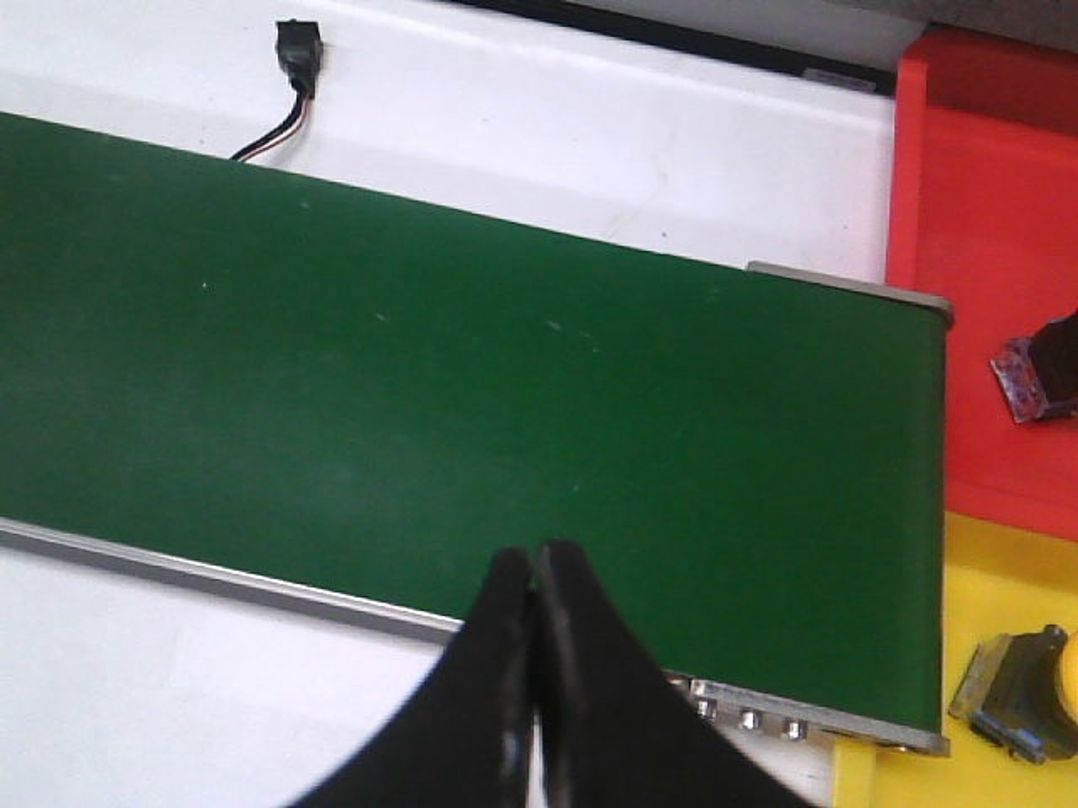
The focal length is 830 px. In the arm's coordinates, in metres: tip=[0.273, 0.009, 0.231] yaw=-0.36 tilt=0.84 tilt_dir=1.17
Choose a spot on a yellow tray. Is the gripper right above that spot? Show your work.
Yellow tray: pixel (1013, 579)
Going straight down, the gripper lands at: (533, 724)
Error right in the picture: about 0.195 m
Error up in the picture: about 0.059 m
Picture right, in the arm's axes = (cos(yaw), sin(yaw)) = (cos(-0.36), sin(-0.36)) = (0.936, -0.352)
Picture up, in the arm's axes = (-sin(yaw), cos(yaw)) = (0.352, 0.936)
Move = error right * picture right + error up * picture up = 0.195 * (0.936, -0.352) + 0.059 * (0.352, 0.936) = (0.203, -0.013) m
New position = tip + move = (0.273, 0.009) + (0.203, -0.013) = (0.476, -0.004) m
Length of the move = sqrt(0.203^2 + (-0.013)^2) = 0.203 m
Lined up (within 0.02 m)? 0.203 >= 0.02, so no
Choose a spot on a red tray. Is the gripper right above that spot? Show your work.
Red tray: pixel (986, 127)
Going straight down, the gripper lands at: (533, 724)
Error right in the picture: about 0.240 m
Error up in the picture: about 0.291 m
Picture right, in the arm's axes = (cos(yaw), sin(yaw)) = (cos(-0.36), sin(-0.36)) = (0.936, -0.352)
Picture up, in the arm's axes = (-sin(yaw), cos(yaw)) = (0.352, 0.936)
Move = error right * picture right + error up * picture up = 0.240 * (0.936, -0.352) + 0.291 * (0.352, 0.936) = (0.327, 0.188) m
New position = tip + move = (0.273, 0.009) + (0.327, 0.188) = (0.600, 0.197) m
Length of the move = sqrt(0.327^2 + 0.188^2) = 0.377 m
Lined up (within 0.02 m)? 0.377 >= 0.02, so no
